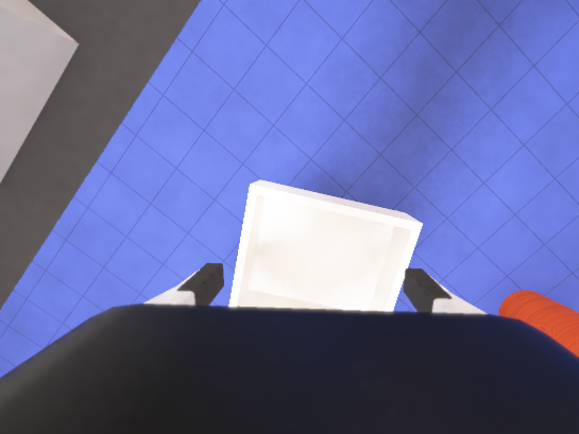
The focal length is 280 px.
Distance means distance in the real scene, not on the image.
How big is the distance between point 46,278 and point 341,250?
32.3 centimetres

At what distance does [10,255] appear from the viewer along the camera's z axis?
4.227 ft

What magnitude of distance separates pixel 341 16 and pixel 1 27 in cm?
110.7

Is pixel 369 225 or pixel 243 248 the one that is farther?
pixel 369 225

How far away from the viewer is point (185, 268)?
302 mm

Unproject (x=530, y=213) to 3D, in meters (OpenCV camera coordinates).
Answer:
(0.236, -0.002, 0.259)

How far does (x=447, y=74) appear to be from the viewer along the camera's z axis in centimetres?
24.2

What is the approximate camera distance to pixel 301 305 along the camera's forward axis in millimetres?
286

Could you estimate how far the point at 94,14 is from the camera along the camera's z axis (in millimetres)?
1055

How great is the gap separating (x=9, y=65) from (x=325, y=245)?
4.004 ft

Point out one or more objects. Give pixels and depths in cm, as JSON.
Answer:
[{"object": "tray", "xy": [320, 252], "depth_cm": 28.2}]

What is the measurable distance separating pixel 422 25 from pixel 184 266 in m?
0.317

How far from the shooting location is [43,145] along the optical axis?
1.171 meters

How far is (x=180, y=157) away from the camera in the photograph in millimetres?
278

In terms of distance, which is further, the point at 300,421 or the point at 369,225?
the point at 369,225

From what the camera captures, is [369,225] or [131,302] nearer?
[369,225]

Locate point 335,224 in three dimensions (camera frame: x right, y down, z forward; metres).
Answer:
(0.046, 0.008, 0.275)

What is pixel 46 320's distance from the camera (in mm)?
331
